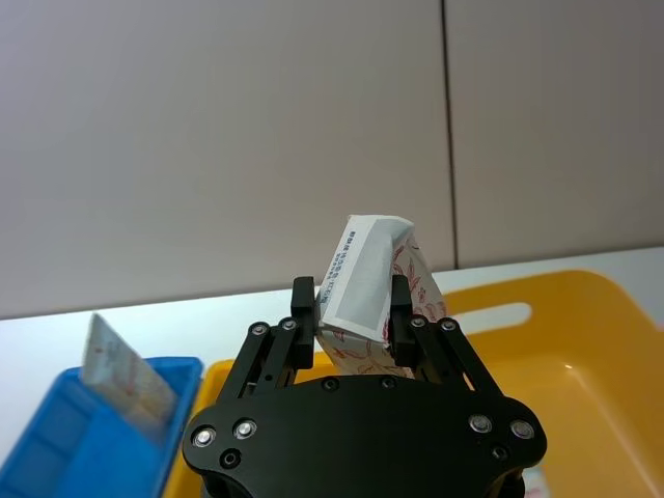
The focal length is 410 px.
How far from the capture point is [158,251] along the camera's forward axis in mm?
562

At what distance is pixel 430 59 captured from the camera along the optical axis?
36.0 cm

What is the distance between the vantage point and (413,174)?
0.447 meters

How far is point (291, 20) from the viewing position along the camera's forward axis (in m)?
0.346

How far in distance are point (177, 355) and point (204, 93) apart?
0.342 m

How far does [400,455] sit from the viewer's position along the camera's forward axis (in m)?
0.098

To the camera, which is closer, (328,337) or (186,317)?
(328,337)

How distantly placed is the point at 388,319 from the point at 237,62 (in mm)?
315

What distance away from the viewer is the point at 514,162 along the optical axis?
424mm

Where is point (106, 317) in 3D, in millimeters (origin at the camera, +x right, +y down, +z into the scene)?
(-357, 111, 635)

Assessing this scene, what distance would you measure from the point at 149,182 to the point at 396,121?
29.7 cm

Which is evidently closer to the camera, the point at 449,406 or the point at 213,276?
the point at 449,406

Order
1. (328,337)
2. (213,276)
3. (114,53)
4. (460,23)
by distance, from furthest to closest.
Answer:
1. (213,276)
2. (114,53)
3. (460,23)
4. (328,337)

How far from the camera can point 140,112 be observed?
0.423m

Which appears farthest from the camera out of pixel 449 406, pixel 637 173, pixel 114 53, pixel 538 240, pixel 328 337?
pixel 538 240

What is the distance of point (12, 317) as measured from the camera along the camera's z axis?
0.662 meters

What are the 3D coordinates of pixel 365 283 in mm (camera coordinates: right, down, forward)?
(13, 15, 168)

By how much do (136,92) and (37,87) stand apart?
10.2cm

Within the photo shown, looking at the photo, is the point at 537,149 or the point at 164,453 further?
the point at 537,149

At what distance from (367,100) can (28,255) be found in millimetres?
514

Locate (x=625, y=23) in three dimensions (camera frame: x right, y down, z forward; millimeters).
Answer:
(241, -185, 334)

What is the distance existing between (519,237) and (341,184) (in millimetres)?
229

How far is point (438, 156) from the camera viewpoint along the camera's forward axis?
0.427 meters
